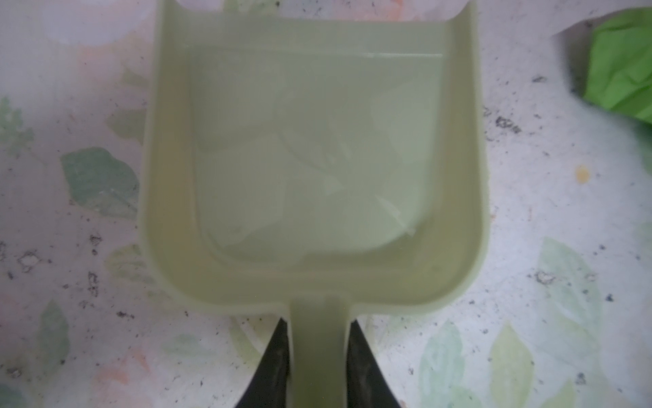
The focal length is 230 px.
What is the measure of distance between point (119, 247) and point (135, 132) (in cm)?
5.7

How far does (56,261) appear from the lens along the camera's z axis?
0.120 m

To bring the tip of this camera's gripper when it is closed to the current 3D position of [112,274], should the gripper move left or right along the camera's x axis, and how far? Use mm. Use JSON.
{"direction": "left", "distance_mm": 107}

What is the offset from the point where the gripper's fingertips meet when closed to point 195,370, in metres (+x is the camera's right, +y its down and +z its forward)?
(-0.063, 0.033, 0.025)

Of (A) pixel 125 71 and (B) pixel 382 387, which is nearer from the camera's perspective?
(B) pixel 382 387

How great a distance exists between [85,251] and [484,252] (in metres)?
0.200

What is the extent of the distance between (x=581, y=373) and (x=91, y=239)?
0.258m

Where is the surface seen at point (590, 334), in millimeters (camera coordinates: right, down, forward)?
(136, 64, 114)

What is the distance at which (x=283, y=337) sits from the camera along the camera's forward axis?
8.3 centimetres

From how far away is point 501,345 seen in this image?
0.115 meters

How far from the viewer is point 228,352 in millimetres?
119

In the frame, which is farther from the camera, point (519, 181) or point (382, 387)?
point (519, 181)

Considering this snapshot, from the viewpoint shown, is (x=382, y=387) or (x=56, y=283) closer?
(x=382, y=387)

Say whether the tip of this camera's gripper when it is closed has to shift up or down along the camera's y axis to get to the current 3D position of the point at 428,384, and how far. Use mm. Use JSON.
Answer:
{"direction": "down", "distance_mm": 38}

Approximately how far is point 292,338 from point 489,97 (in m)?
0.137

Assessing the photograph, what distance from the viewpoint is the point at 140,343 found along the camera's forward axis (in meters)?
0.120

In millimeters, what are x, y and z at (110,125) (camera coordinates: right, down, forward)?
(-109, -35, 120)

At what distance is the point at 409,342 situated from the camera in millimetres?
116

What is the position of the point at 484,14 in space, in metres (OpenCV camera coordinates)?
(0.084, -0.086, 0.115)

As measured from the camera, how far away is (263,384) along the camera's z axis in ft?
0.213

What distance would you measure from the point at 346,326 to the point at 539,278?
107 mm

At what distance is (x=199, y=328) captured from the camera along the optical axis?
119 mm

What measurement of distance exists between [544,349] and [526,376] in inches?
0.61

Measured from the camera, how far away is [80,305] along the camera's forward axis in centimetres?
12.0

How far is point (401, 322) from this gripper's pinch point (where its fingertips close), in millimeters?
50
